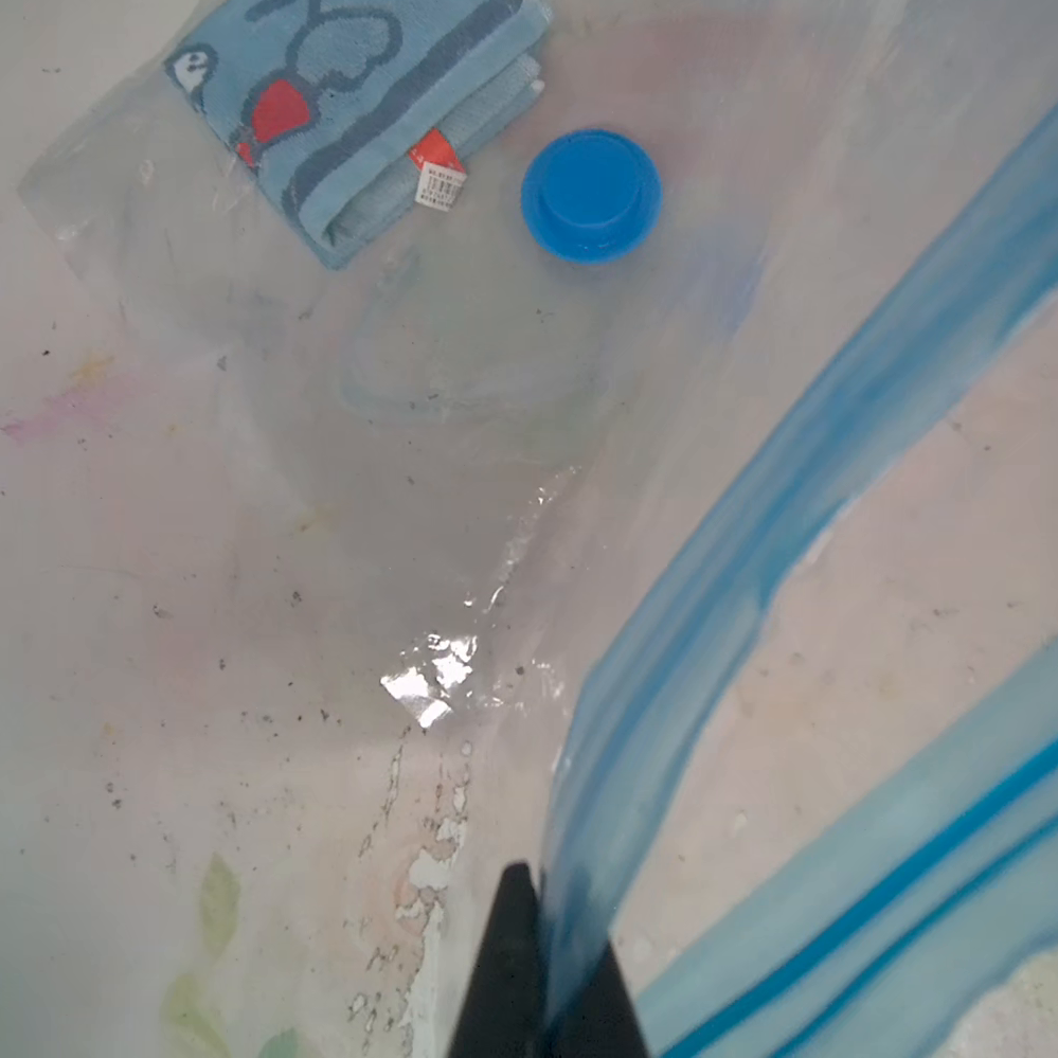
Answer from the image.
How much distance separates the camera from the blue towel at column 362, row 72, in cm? 31.9 cm.
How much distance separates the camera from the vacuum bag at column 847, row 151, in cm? 27.4 cm.
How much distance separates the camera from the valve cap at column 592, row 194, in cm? 26.9 cm.
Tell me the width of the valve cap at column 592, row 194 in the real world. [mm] 55 mm.
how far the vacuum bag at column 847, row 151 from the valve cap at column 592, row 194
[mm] 100 mm.
